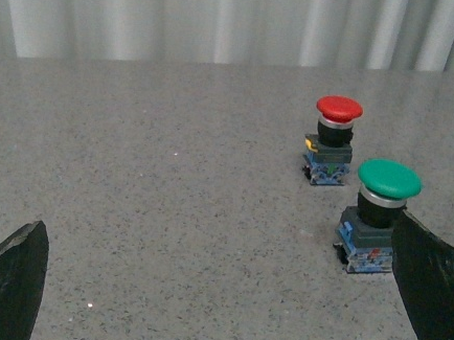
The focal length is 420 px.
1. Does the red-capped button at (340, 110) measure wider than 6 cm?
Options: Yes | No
No
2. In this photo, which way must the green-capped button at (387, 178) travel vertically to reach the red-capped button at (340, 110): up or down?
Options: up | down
up
